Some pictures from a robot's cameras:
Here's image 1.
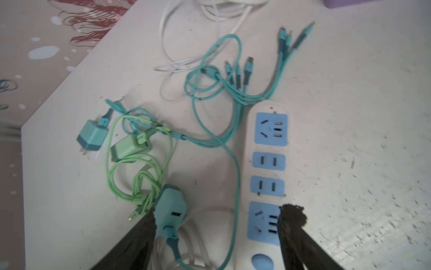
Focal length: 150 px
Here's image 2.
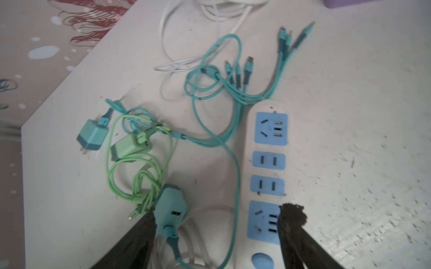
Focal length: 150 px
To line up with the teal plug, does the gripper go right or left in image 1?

left

